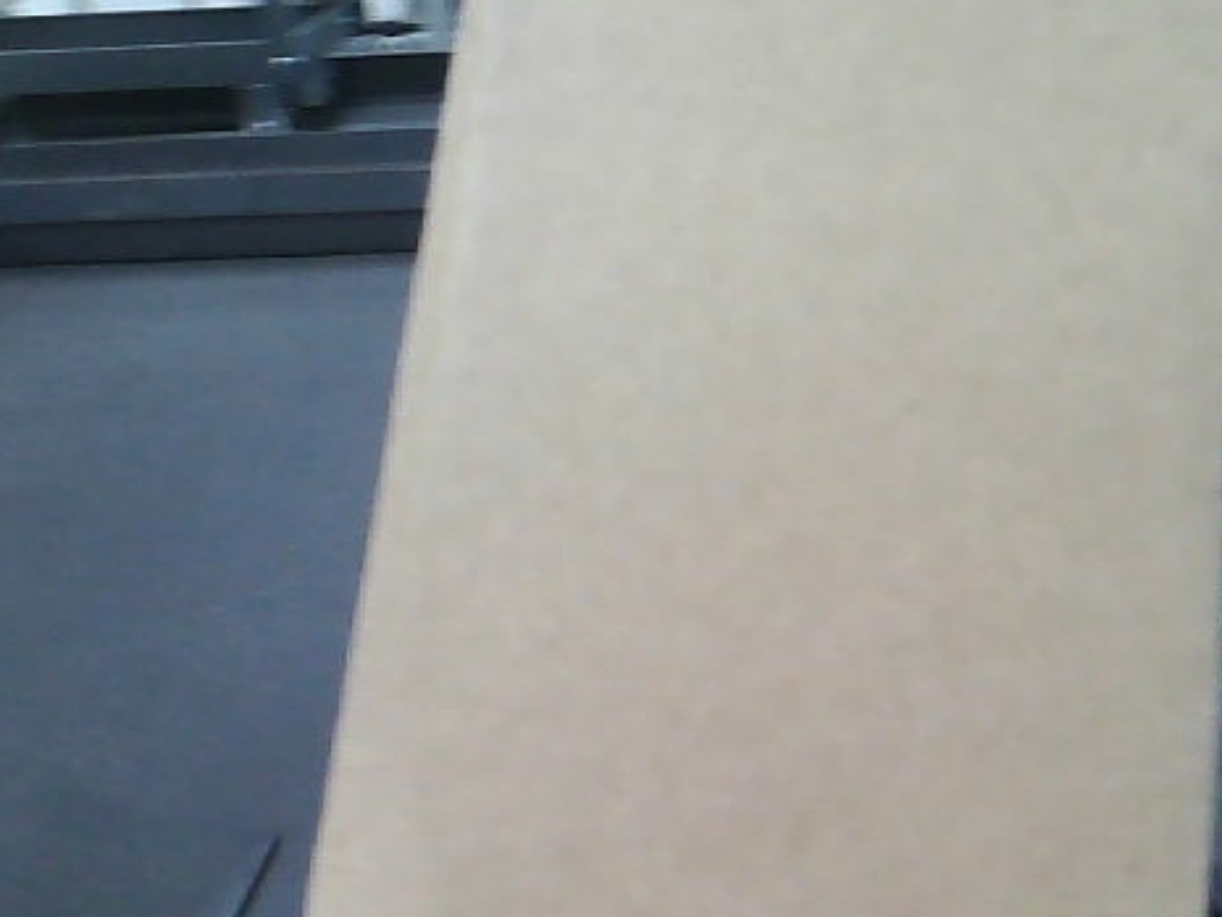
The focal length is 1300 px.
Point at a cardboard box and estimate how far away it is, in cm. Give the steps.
Pixel: (823, 500)
Edges: (365, 580), (1220, 631)
Apparent span = √((1220 − 365)² + (631 − 580)²) = 857 px
Physical span ≈ 5.4 cm
Distance from the camera = focal length × physical span ÷ apparent span = 1300 × 5.4 ÷ 857 = 8.2 cm
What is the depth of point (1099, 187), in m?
0.086
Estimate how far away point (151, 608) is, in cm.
68.5
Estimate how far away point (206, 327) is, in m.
1.080
